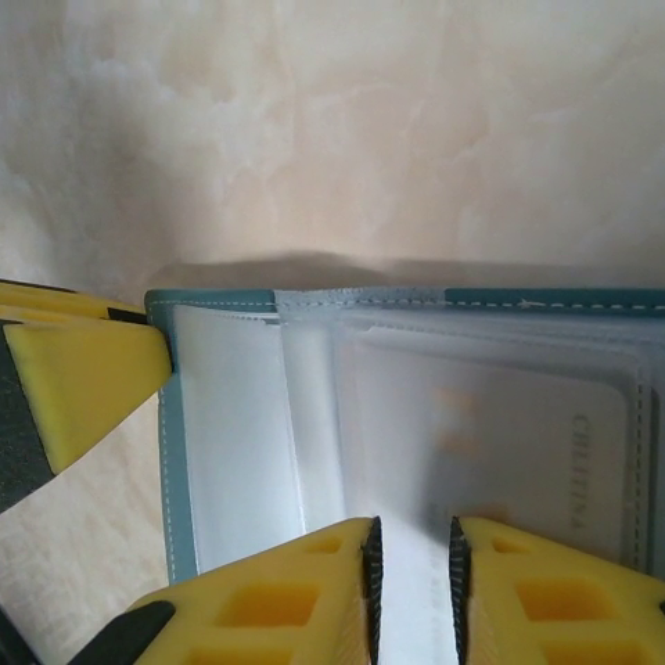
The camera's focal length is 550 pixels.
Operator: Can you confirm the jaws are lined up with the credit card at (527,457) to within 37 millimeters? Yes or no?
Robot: yes
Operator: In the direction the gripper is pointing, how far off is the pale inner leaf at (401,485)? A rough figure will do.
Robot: approx. 0.02 meters
